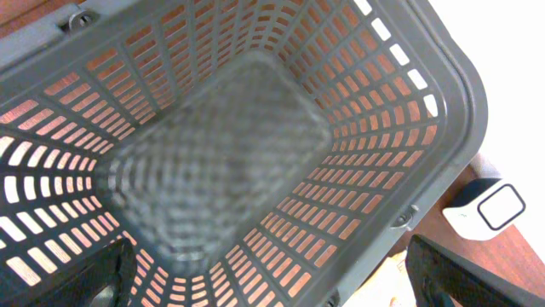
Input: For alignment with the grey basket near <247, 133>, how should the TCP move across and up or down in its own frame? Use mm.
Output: 44 to the left and 103 down
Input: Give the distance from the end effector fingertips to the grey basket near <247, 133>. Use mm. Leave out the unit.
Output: 383
